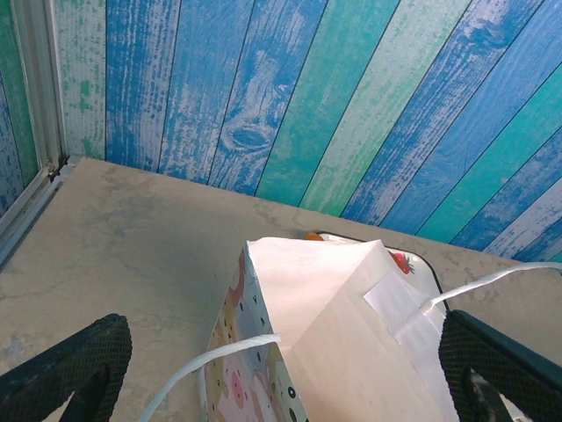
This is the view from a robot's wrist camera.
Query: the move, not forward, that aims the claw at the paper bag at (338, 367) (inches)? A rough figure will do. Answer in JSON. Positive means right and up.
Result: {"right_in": 2, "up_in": -9}
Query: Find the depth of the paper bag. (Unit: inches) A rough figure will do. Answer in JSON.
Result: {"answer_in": 14}
